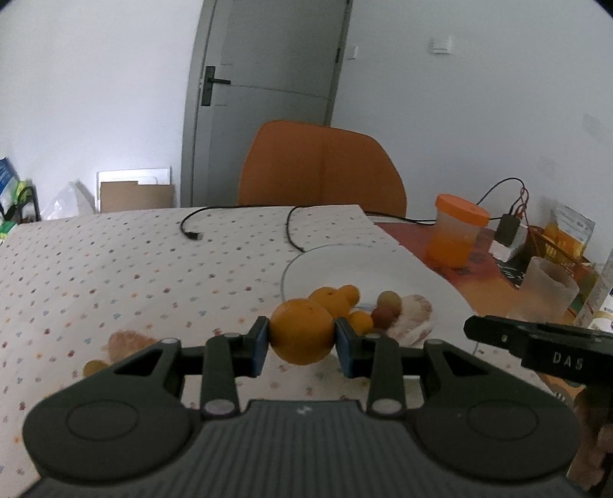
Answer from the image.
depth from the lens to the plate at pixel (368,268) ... 13 inches
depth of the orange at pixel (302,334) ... 5 inches
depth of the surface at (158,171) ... 54 inches
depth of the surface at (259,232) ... 16 inches
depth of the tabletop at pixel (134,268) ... 11 inches
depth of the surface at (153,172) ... 54 inches
